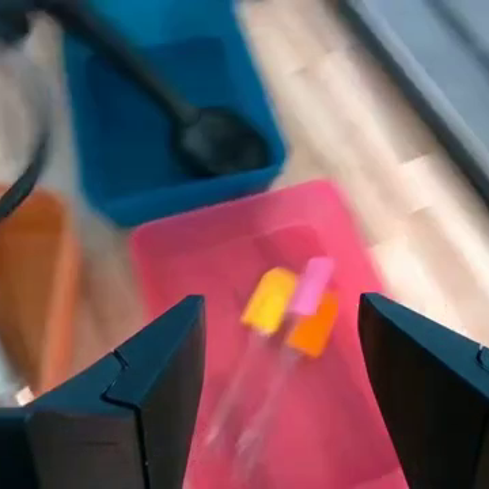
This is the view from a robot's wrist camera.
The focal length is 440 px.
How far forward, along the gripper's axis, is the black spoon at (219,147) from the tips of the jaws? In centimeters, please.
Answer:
Around 34.5 cm forward.
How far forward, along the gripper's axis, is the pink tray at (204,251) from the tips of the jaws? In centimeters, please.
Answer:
Around 30.0 cm forward.
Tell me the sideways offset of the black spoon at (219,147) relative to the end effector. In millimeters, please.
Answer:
Roughly 41 mm to the left for the black spoon at (219,147).
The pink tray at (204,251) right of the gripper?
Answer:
no
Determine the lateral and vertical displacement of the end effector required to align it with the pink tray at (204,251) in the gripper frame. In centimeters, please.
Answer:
The alignment correction needed for the pink tray at (204,251) in the gripper's own frame is 5.4 cm to the left and 10.5 cm down.
